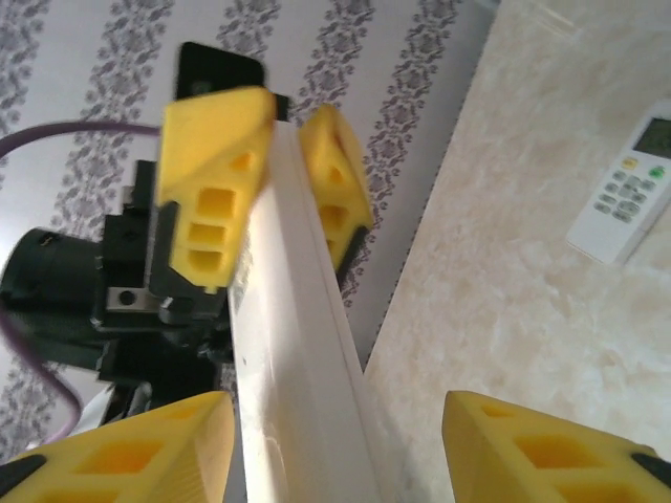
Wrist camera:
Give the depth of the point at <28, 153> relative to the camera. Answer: 21.5 inches.
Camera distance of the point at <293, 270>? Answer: 3.9 inches.
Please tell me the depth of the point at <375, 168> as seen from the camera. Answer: 27.1 inches.
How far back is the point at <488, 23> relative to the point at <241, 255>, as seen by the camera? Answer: 22.0 inches.
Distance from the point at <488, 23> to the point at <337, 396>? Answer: 30.6 inches.
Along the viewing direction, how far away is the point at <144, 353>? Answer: 9.7 inches.
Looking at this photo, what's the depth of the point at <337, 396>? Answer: 3.2 inches.
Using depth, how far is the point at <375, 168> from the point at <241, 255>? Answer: 23.2 inches.
